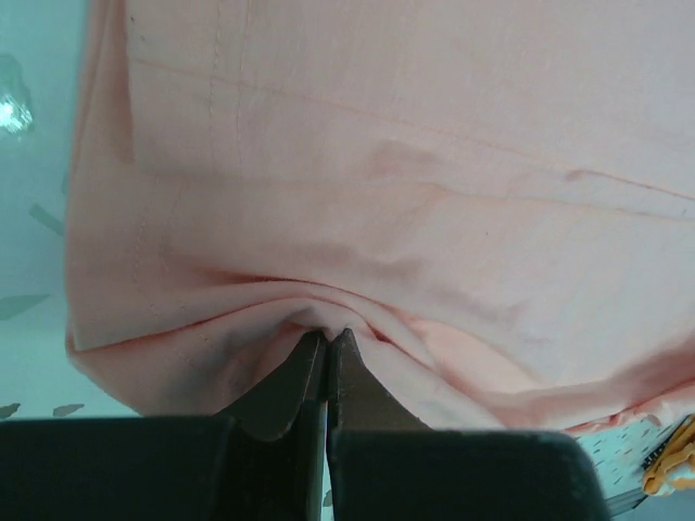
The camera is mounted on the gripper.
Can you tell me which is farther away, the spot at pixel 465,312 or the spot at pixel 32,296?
spot at pixel 465,312

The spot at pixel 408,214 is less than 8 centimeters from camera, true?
Nope

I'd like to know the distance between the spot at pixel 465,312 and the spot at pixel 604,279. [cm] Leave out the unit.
9.9

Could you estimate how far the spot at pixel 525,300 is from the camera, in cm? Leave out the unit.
21.6

